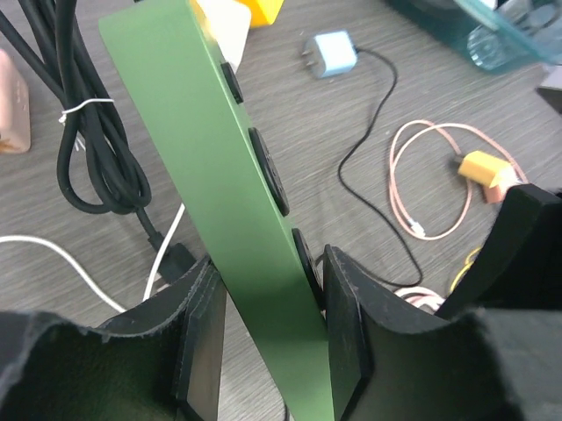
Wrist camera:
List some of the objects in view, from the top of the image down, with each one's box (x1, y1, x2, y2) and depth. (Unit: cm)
- teal plastic container: [386, 0, 562, 74]; 41.1 cm
- thin black cable: [0, 0, 161, 239]; 15.8 cm
- white plastic object: [198, 0, 251, 72]; 29.7 cm
- white power adapter: [303, 31, 357, 78]; 36.8 cm
- white plastic object: [0, 49, 31, 153]; 23.4 cm
- yellow block: [458, 151, 515, 188]; 40.7 cm
- white cable: [142, 203, 185, 302]; 26.7 cm
- white plastic object: [408, 220, 426, 237]; 40.2 cm
- white cable: [0, 235, 126, 312]; 26.7 cm

